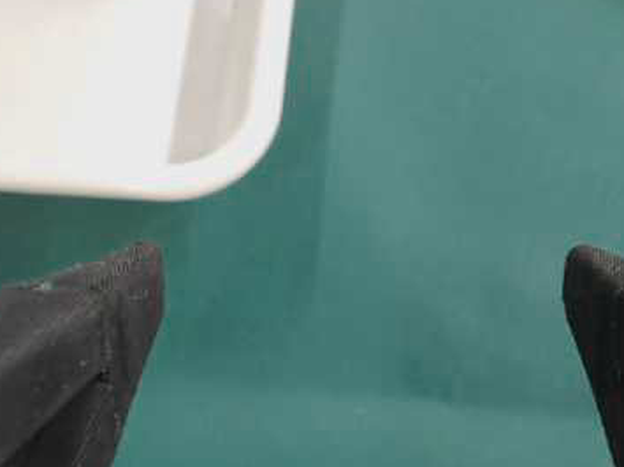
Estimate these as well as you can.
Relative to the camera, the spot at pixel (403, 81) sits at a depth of 15.1 inches.
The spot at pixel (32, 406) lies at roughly 4.5 inches from the camera.
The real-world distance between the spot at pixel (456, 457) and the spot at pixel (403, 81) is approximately 5.1 inches.
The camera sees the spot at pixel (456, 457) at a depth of 13.2 inches.
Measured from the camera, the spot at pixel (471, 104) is 14.9 inches away.
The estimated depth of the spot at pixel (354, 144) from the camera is 14.7 inches.
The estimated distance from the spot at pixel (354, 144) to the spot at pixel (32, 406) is 10.5 inches.
